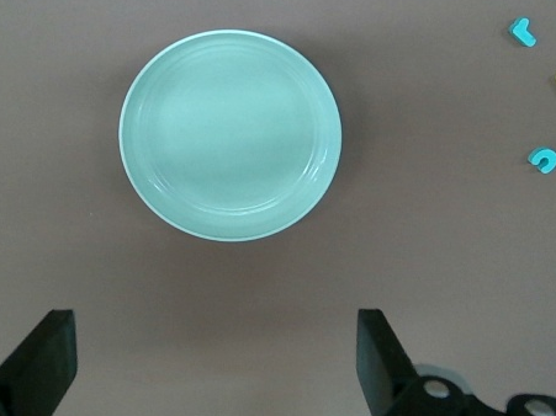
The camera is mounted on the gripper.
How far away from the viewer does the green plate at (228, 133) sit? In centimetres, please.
Estimated at 44.1 centimetres.
